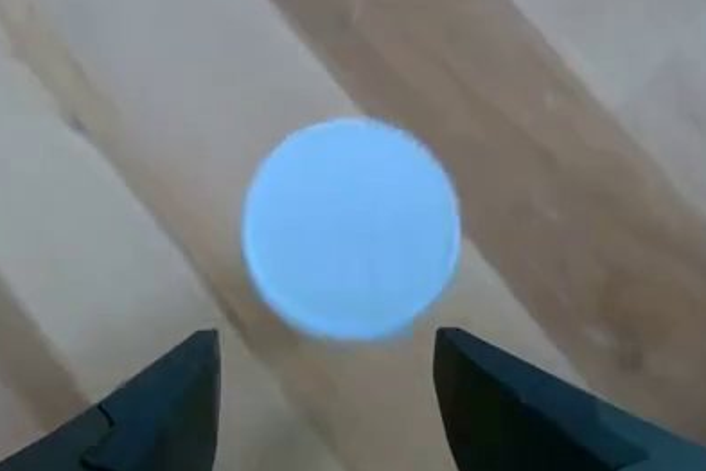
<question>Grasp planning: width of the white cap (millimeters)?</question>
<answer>27</answer>
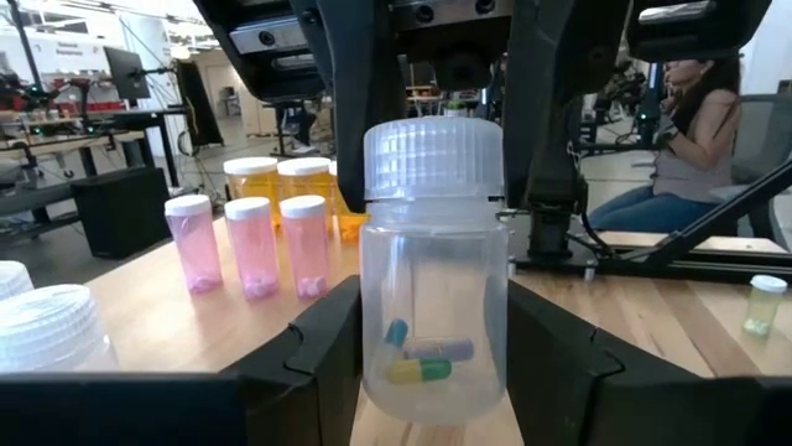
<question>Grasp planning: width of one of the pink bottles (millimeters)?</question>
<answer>26</answer>
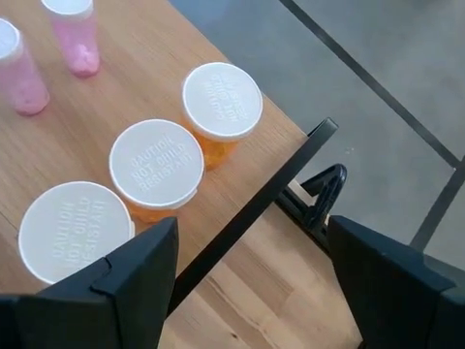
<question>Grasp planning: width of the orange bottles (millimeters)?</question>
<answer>45</answer>
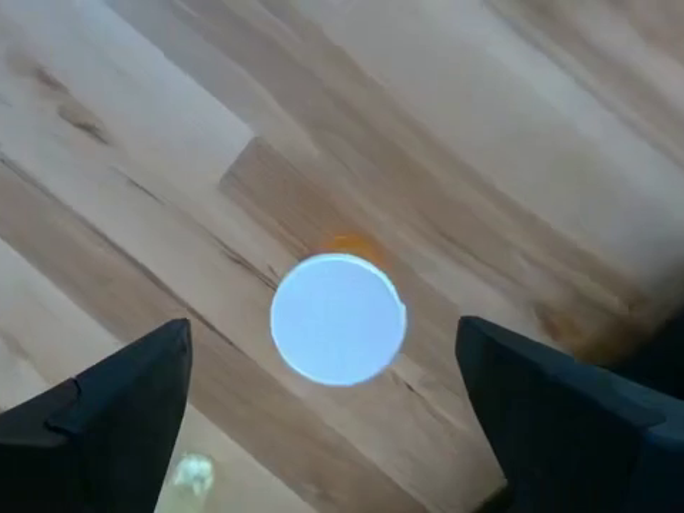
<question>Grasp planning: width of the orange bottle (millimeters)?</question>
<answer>45</answer>
